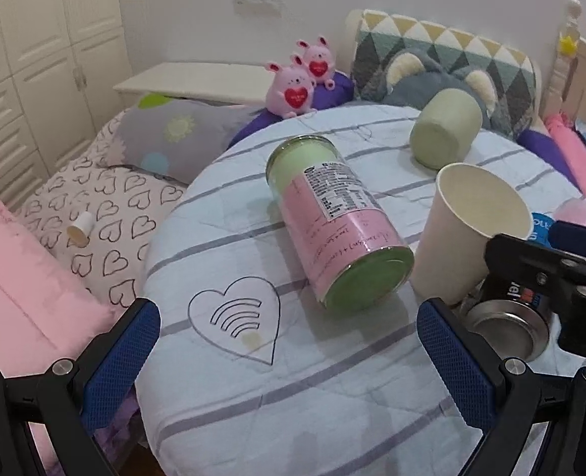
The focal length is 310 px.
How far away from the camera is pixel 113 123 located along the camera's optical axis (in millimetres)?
1116

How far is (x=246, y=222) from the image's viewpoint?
259 millimetres

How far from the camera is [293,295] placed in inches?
8.38

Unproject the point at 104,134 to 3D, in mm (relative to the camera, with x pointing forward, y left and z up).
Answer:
(1106, 814, 429)

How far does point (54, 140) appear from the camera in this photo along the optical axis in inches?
48.30

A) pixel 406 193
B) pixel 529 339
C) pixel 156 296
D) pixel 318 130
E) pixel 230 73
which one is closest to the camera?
pixel 529 339

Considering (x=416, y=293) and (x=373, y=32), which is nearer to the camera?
(x=416, y=293)

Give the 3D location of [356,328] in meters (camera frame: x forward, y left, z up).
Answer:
(0.196, -0.041, -0.060)

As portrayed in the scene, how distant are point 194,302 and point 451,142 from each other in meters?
0.291

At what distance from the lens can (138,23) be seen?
4.196ft

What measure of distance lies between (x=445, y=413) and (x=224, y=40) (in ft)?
5.087

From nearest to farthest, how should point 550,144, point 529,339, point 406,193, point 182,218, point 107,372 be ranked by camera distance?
point 107,372 < point 529,339 < point 182,218 < point 406,193 < point 550,144

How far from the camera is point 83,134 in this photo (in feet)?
4.572

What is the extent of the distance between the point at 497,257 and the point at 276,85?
25.19 inches

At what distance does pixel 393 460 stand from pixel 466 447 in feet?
0.157

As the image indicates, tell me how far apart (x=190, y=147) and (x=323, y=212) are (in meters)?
0.841

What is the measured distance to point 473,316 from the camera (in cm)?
16.9

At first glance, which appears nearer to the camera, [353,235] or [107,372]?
[107,372]

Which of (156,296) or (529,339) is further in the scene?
(156,296)

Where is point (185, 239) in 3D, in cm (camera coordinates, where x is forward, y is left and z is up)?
(24.5, 8.8, -0.2)

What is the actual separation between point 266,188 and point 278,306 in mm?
124

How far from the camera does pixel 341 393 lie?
0.545 ft

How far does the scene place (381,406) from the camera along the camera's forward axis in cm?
15.9
